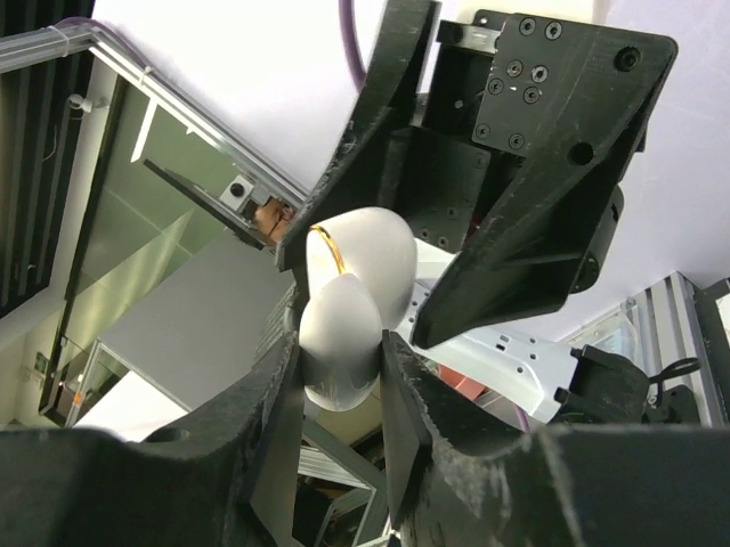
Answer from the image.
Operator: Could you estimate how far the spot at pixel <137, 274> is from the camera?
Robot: 3.68 m
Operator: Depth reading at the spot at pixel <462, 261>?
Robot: 0.16 m
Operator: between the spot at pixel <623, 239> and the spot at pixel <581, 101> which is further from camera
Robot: the spot at pixel <623, 239>
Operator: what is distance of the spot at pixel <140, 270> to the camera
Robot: 3.64 m
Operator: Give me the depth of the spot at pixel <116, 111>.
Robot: 2.80 m
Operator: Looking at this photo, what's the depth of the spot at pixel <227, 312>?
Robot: 2.46 m
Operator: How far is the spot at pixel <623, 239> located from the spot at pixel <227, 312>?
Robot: 2.07 m
